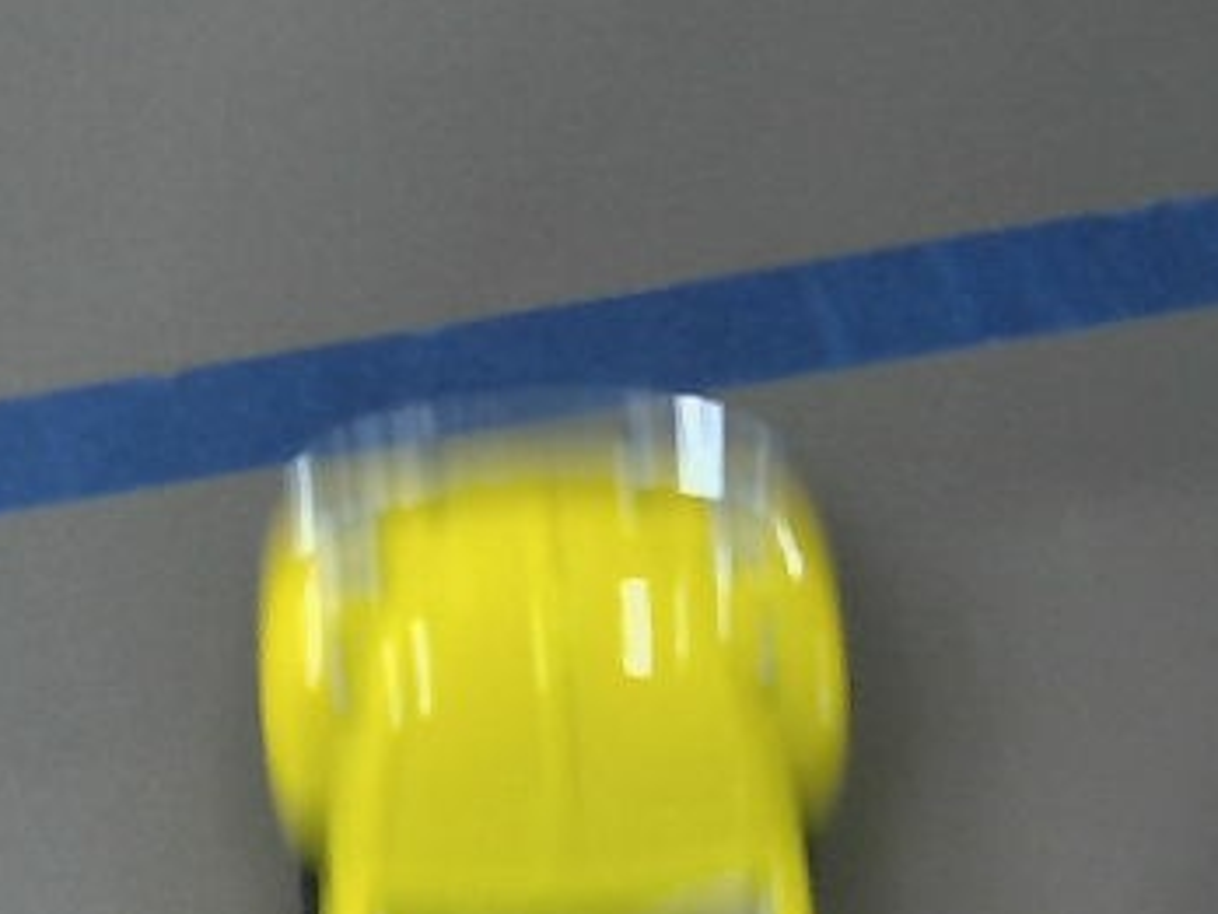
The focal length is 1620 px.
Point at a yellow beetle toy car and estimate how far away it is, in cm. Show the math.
Position in the image: (554, 642)
Endpoints: (317, 886), (807, 875)
Apparent size = sqrt((807 - 317)^2 + (886 - 875)^2) = 490 px
Physical size: about 3.8 cm
Depth = focal length * physical size / apparent size = 1620 * 3.8 / 490 = 12.6 cm
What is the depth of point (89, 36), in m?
0.145
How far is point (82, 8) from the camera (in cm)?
14.5
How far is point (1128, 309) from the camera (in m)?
0.150
